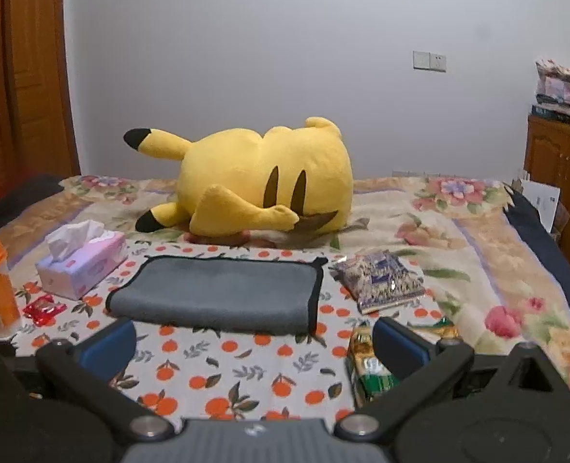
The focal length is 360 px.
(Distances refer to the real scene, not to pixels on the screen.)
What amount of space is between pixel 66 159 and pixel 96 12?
2.965ft

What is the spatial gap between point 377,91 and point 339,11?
0.441 metres

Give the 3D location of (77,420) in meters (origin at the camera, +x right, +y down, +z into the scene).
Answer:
(-0.036, 0.034, 0.049)

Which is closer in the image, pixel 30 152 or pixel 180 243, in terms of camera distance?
pixel 180 243

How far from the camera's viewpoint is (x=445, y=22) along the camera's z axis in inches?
56.63

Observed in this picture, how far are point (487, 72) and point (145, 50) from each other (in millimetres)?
1801

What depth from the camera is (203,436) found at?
0.170ft

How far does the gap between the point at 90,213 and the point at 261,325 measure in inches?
26.72

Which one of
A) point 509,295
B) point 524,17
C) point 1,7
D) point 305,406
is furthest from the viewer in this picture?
point 524,17

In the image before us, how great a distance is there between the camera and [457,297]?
0.551 meters

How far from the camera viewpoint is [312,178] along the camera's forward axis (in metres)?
0.712

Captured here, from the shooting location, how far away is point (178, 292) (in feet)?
1.708

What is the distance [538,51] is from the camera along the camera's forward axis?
1.385m

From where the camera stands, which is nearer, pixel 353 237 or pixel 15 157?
pixel 353 237

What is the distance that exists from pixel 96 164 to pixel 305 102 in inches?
51.17

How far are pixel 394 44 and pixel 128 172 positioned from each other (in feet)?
5.338

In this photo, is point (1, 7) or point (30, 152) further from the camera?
point (30, 152)

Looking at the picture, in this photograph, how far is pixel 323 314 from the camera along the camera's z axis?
1.647ft

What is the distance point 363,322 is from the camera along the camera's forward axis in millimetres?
482

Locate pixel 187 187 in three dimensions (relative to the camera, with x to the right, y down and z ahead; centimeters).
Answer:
(-21.0, -9.5, 75.2)

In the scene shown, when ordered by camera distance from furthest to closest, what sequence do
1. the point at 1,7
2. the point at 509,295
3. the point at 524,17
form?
the point at 524,17 > the point at 1,7 > the point at 509,295

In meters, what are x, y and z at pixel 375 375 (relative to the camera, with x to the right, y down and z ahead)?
(0.095, 0.146, 0.339)

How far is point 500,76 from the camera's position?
149.4 centimetres
